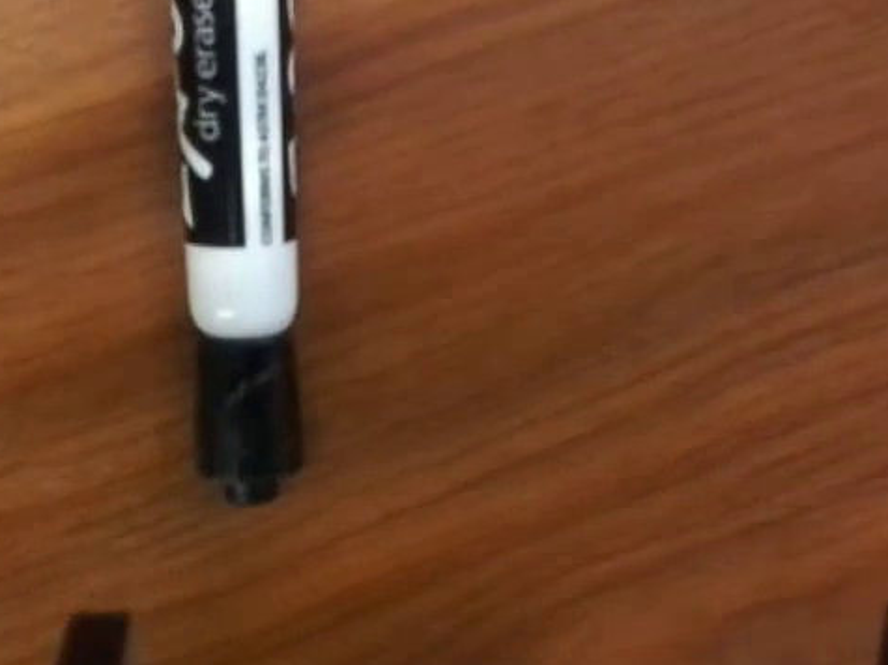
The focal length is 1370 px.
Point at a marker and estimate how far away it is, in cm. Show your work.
Position in the image: (240, 159)
Endpoints: (181, 164), (296, 160)
Size in pixels = √((296 - 181)² + (164 - 160)²) = 115 px
True size ≈ 1.7 cm
Depth = focal length × true size / size in pixels = 1370 × 1.7 / 115 = 20.3 cm
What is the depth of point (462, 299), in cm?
21.8
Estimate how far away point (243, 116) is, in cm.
19.5
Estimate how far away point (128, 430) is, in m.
0.223
